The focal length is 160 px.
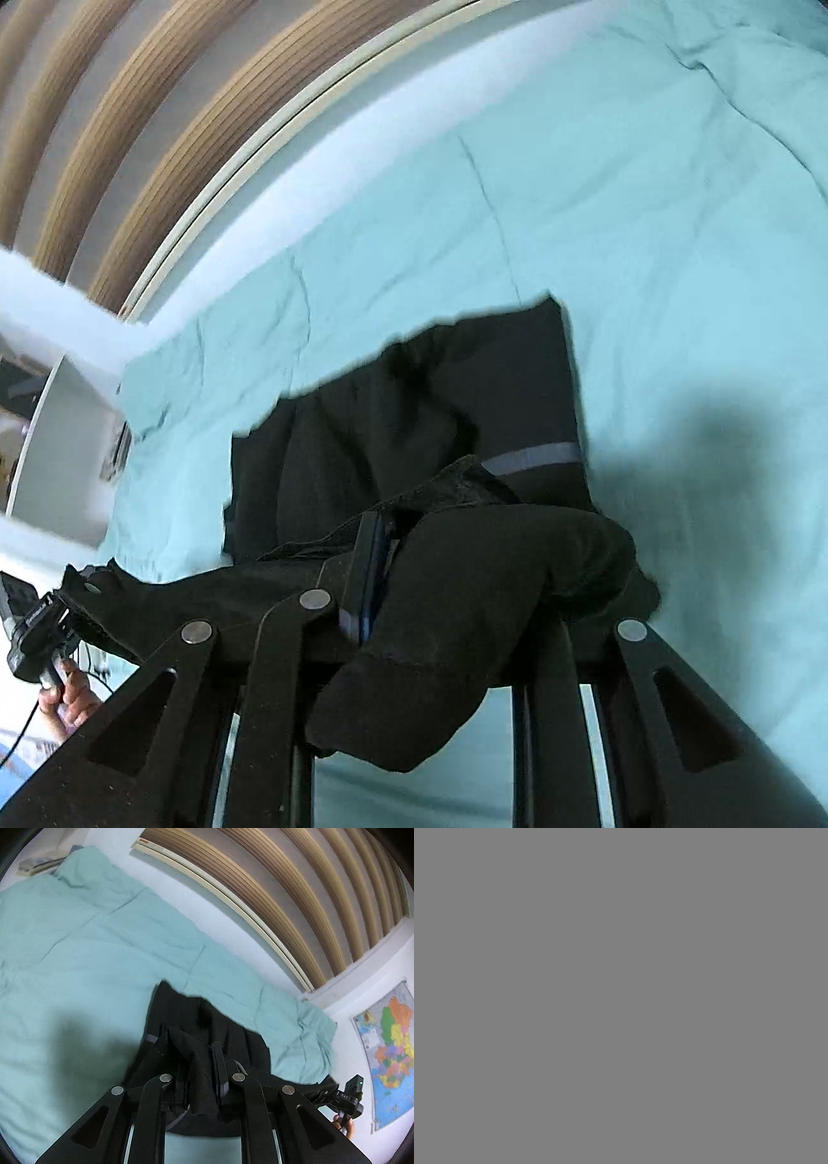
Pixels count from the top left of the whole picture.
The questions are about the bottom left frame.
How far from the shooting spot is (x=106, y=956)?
0.310 meters

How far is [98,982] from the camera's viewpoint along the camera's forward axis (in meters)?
0.277

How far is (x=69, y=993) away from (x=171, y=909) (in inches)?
19.27

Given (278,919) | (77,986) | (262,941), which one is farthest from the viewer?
(262,941)

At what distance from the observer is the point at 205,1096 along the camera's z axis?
0.225 ft

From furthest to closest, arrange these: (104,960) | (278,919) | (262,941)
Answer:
(262,941)
(278,919)
(104,960)

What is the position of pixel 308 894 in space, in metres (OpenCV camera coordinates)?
(0.456, -0.485, 0.468)

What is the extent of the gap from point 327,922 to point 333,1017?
734mm

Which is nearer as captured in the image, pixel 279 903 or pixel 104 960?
pixel 104 960

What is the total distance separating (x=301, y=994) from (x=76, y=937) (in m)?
1.310

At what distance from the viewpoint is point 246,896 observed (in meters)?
0.540

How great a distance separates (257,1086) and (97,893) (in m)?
0.631

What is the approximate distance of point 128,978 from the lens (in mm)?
336

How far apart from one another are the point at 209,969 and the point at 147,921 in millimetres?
286

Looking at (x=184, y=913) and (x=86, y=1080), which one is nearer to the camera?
(x=86, y=1080)

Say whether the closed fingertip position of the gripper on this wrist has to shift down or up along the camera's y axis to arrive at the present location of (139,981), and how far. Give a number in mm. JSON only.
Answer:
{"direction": "up", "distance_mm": 90}

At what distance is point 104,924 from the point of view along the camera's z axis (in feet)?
1.093

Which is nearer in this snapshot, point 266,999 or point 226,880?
point 226,880

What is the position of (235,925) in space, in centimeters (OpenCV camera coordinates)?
(14.2, -36.9, 68.1)

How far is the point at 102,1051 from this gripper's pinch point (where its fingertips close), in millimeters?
208

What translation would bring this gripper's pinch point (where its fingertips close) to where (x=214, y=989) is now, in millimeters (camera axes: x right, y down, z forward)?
(32, -89, 429)

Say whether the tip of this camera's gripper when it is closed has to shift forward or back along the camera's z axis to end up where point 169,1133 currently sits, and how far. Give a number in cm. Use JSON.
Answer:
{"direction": "forward", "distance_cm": 7.2}

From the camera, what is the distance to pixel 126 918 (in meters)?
0.400

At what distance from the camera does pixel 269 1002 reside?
752 millimetres

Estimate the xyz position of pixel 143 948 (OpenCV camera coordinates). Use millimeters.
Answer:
(-170, -153, 398)

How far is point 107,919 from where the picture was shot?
1.134ft

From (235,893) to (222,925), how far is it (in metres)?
0.177
